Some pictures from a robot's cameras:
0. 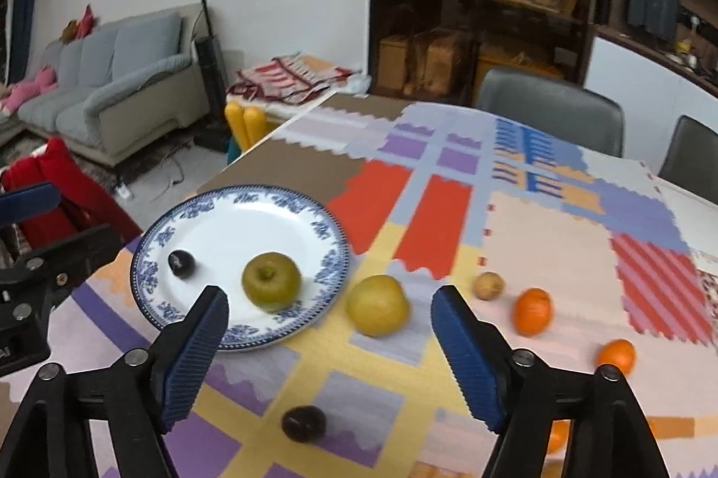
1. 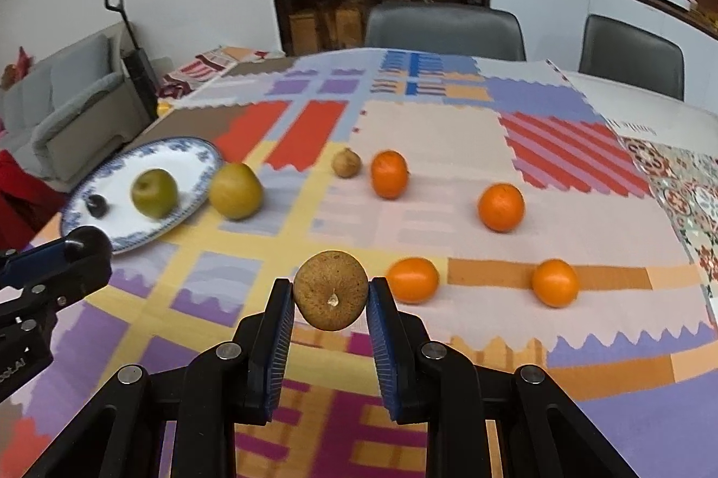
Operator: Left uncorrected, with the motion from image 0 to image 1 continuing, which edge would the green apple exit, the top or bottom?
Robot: Top.
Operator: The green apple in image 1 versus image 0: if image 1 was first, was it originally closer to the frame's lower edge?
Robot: No.
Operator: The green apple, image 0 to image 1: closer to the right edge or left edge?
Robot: Left edge.
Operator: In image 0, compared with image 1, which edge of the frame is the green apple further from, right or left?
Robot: Left.
